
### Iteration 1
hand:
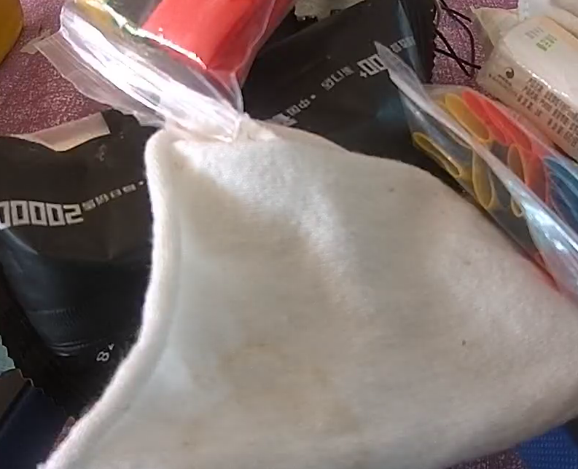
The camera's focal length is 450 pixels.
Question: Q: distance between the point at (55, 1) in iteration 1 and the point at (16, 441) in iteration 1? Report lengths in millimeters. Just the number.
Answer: 229


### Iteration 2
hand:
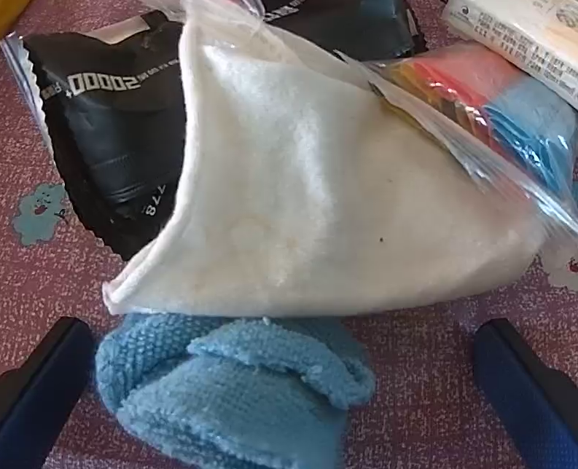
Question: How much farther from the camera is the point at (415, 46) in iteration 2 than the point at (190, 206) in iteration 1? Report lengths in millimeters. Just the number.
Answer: 57

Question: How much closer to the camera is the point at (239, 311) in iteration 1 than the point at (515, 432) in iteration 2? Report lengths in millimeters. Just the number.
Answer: 21

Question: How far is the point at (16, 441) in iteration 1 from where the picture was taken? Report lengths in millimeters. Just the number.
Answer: 71

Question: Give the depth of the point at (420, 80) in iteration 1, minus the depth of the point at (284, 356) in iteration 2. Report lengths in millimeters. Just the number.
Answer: 21

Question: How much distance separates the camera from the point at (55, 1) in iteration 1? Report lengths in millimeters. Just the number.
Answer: 202

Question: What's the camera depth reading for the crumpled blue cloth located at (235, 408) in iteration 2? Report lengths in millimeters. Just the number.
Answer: 63

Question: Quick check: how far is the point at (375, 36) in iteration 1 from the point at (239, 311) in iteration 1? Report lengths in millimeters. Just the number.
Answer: 72

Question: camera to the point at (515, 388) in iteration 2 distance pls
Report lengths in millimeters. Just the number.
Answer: 86

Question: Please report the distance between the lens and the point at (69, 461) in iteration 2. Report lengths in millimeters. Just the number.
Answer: 95

